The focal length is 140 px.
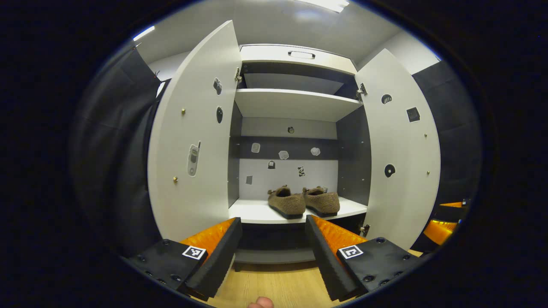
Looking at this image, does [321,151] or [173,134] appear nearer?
[173,134]

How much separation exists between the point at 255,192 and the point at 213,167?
44.5cm

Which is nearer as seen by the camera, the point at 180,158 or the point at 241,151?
the point at 180,158

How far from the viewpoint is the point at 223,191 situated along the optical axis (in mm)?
330

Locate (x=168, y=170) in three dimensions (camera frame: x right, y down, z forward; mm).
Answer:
(-122, 19, 125)

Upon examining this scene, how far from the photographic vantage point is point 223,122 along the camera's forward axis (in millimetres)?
322

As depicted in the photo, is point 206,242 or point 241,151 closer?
point 206,242

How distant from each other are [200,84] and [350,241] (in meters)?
0.300

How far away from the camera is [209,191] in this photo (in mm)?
241

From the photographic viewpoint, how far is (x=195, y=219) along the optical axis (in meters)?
0.172

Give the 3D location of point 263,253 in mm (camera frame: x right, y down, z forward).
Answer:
(-38, 457, 428)

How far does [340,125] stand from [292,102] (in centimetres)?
32.1

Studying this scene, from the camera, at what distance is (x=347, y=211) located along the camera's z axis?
0.401m

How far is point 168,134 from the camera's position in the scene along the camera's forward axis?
0.124 m

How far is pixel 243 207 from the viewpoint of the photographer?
50.0 cm

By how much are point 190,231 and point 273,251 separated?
1.506 ft

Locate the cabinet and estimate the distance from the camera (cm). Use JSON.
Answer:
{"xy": [295, 105], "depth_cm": 53.0}

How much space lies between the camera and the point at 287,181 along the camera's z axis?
0.682 meters
